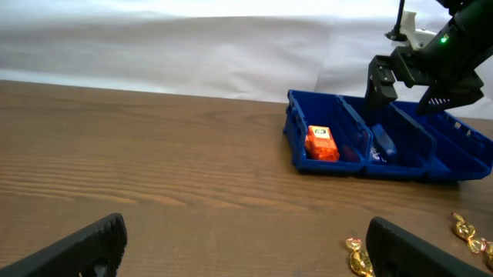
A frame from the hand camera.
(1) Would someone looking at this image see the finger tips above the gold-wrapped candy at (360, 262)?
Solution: Yes.
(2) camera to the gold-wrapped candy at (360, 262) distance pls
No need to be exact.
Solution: 264 mm.
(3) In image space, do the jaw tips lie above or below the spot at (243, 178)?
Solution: Below.
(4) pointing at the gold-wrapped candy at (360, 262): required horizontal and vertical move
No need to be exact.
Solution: 120 mm right, 162 mm down.
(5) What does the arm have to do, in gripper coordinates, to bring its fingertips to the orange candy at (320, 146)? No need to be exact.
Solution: 106 mm right, 109 mm down, 278 mm forward.
